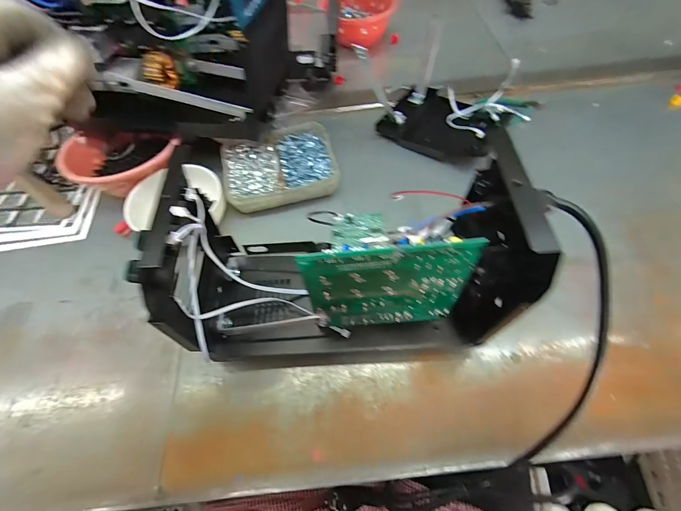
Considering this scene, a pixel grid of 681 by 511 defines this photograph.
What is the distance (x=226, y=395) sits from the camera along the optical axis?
385mm

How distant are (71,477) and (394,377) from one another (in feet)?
1.200

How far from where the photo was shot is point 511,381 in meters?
0.376

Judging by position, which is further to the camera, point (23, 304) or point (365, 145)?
point (365, 145)

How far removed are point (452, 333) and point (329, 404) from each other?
17.0 centimetres

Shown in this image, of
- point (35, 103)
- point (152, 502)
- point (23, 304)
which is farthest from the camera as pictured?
point (23, 304)

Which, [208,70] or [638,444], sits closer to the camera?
[638,444]

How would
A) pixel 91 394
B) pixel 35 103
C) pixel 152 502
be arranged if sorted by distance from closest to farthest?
pixel 35 103 < pixel 152 502 < pixel 91 394

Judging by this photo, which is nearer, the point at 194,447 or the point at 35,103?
the point at 35,103

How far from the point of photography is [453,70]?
0.658 meters

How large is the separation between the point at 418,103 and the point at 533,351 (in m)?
0.471

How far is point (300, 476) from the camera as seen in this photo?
335 mm

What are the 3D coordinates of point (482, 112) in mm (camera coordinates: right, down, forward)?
(258, -259, 575)

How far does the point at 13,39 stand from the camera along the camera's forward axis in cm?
17.2

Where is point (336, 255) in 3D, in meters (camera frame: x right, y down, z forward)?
(-0.003, 0.000, 0.260)

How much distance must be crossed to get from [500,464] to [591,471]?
826 mm

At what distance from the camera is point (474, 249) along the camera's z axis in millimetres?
261

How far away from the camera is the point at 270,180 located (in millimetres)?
514

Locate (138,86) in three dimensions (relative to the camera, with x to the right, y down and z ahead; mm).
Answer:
(-311, -261, 489)

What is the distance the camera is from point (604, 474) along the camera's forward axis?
84.2cm

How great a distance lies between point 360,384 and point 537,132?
0.607 metres

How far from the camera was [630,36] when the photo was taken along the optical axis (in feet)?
2.342

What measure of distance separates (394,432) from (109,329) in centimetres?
39.3
